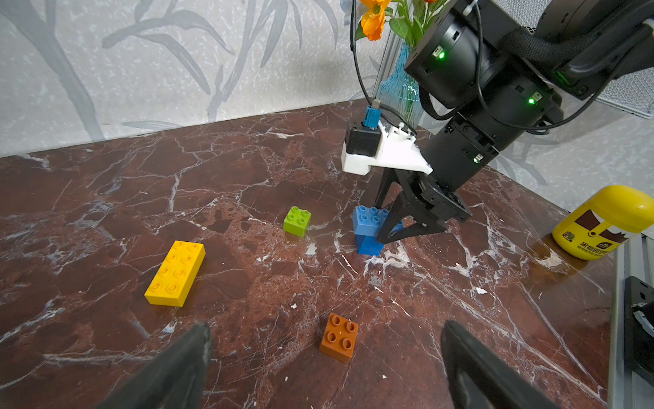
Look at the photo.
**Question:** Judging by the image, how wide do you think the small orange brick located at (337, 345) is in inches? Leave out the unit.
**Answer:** 1.2

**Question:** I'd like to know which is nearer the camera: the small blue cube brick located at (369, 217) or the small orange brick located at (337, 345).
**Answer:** small orange brick

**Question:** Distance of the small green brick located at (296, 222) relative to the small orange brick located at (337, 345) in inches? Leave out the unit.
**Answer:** 6.1

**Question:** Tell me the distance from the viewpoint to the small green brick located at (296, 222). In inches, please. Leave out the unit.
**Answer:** 12.9

